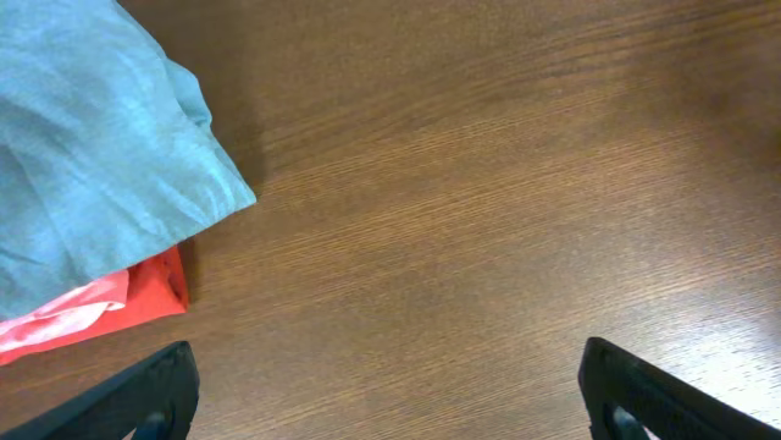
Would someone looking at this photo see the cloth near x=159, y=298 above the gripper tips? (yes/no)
Yes
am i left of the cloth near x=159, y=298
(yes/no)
No
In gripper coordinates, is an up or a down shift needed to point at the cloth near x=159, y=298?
Down
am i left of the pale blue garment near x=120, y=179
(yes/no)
No
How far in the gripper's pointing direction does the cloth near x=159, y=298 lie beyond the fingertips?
About 0.14 metres
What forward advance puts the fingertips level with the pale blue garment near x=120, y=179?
About 0.13 metres
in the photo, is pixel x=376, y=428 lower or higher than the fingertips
Lower
